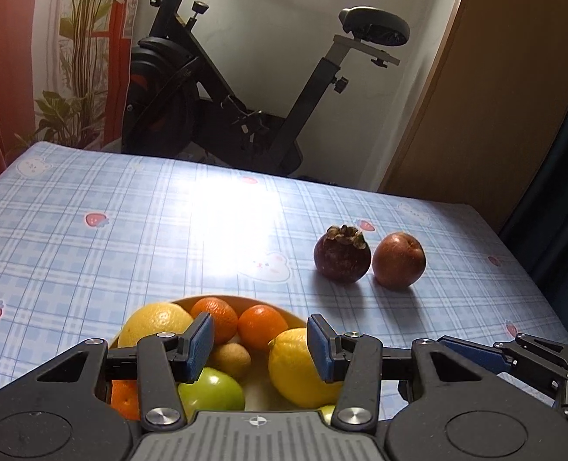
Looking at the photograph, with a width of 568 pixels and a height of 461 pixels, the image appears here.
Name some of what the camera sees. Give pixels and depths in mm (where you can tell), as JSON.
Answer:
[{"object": "exercise bike", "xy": [222, 92]}, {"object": "wooden panel", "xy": [496, 79], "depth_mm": 501}, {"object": "bowl", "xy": [292, 319], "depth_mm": 245}]

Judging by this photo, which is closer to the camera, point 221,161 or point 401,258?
point 401,258

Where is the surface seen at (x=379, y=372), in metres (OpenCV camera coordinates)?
(0.026, 0.037, 0.078)

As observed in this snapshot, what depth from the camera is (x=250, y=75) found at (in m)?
1.205

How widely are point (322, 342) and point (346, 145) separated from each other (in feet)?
4.073

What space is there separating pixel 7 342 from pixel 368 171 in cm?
119.9

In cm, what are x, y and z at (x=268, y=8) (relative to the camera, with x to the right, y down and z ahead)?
(-4.4, -84.7, 103.2)

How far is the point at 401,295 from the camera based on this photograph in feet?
1.151

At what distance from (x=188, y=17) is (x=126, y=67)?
0.879 ft

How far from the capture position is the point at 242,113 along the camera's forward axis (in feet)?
2.647

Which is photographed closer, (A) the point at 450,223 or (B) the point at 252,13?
(A) the point at 450,223

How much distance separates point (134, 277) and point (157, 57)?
0.967 m

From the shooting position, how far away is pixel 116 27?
74.1 centimetres

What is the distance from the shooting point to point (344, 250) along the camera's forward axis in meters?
0.308

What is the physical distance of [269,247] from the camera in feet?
1.154

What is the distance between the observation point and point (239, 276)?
307 millimetres

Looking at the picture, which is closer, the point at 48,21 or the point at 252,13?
the point at 48,21

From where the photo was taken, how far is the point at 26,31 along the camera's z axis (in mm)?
462
